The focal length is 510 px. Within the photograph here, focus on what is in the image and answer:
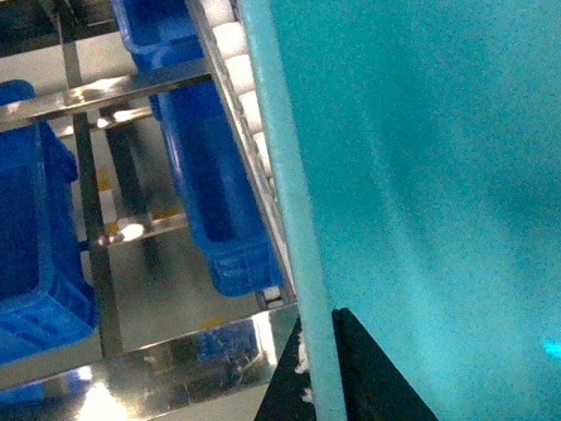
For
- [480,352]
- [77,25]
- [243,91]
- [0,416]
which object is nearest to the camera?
[480,352]

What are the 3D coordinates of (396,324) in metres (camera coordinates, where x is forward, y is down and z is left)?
(0.161, 0.036, -0.037)

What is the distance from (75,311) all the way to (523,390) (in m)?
0.556

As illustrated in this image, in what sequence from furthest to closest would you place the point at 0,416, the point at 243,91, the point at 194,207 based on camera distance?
the point at 194,207
the point at 243,91
the point at 0,416

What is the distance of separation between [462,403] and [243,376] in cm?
13.5

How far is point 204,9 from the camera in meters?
0.415

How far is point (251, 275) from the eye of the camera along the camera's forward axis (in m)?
0.647

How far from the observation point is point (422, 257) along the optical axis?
16.7cm

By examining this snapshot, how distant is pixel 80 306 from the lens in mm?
631

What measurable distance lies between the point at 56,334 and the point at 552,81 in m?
0.605

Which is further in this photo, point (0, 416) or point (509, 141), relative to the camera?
point (0, 416)

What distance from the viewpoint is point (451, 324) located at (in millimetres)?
164

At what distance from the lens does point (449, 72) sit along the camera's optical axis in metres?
0.181

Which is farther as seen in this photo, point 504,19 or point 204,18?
point 204,18

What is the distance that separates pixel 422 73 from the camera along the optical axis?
0.180 metres

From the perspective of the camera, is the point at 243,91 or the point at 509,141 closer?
the point at 509,141

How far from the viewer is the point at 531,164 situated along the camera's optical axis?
177 millimetres

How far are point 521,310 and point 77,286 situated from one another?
564 mm

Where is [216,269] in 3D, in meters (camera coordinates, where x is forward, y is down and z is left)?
(0.631, 0.073, 0.080)

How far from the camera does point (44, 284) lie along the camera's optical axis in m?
0.542

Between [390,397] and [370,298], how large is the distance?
90mm

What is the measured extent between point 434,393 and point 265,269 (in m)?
0.489

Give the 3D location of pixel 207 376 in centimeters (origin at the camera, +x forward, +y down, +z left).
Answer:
(26.6, 8.7, 3.9)
